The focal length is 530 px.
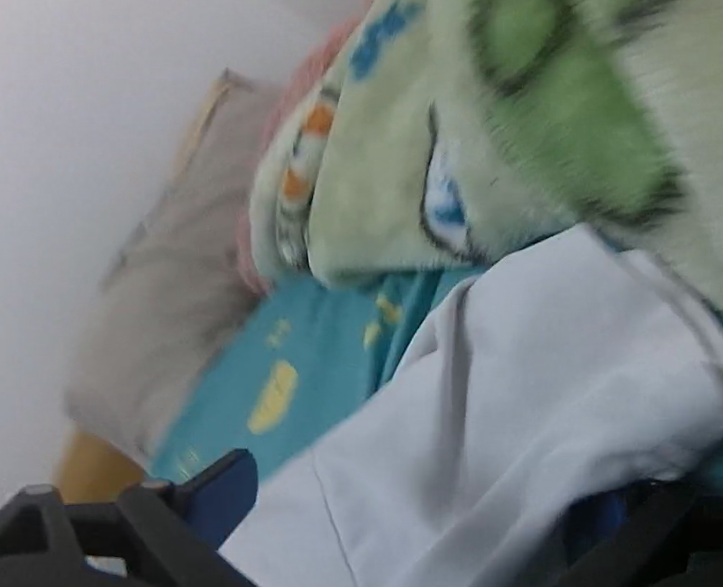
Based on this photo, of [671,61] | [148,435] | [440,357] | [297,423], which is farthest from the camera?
[148,435]

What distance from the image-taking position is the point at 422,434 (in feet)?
0.527

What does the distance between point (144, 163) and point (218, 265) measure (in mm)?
345

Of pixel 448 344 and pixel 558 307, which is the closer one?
pixel 558 307

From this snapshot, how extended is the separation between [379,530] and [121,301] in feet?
2.493

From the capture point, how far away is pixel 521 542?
0.111 m

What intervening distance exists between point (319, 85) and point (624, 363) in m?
0.367

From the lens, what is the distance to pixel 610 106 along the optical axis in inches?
4.67

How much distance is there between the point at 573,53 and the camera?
12.6cm

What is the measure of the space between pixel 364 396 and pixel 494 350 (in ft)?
0.470

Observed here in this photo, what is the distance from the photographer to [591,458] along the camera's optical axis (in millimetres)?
103

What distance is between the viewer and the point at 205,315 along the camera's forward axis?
77.6 centimetres

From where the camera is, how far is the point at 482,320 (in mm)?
165

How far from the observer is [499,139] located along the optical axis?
180 millimetres

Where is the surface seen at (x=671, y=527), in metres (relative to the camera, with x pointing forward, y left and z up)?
(0.066, -0.047, -0.036)

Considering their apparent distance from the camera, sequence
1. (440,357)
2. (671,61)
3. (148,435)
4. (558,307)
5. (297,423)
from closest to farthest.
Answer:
1. (671,61)
2. (558,307)
3. (440,357)
4. (297,423)
5. (148,435)

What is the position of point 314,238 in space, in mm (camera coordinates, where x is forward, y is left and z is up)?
(364, 32, 37)

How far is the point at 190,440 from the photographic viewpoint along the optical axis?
0.641 meters

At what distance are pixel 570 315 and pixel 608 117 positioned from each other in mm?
54

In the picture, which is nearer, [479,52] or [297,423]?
[479,52]

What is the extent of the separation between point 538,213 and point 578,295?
0.070m

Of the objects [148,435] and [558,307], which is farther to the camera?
[148,435]

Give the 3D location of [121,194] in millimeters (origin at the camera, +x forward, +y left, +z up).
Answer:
(962, 470, 197)
